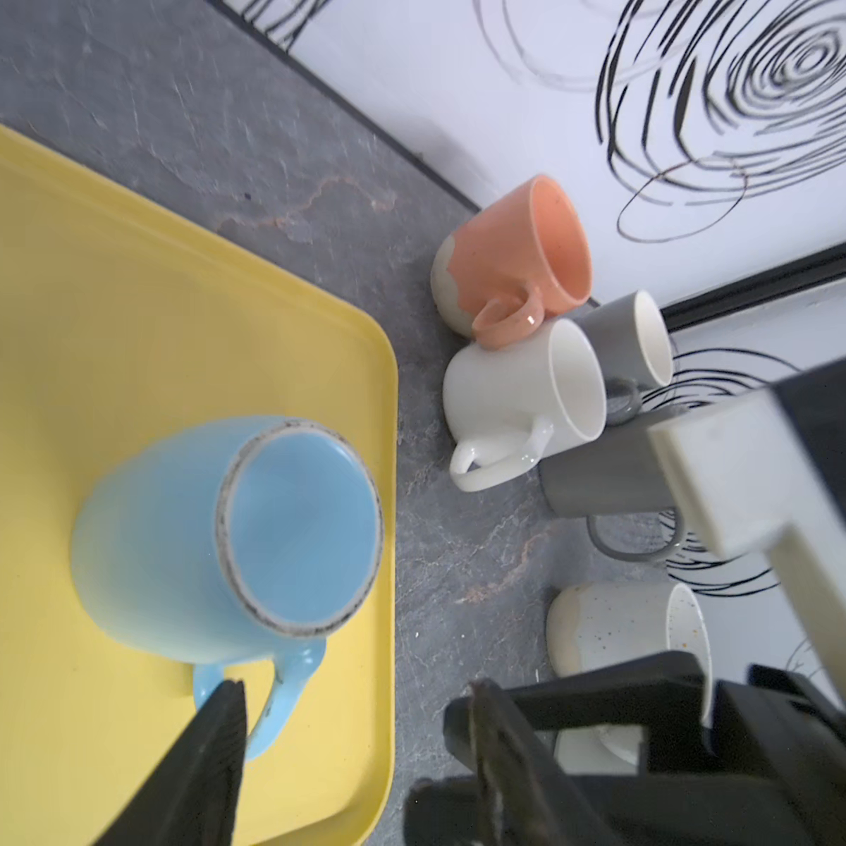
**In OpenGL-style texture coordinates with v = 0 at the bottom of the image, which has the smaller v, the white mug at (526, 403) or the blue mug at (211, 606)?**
the blue mug

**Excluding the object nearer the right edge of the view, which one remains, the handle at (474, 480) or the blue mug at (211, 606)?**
the blue mug

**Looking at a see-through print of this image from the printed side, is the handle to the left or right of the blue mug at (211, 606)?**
right

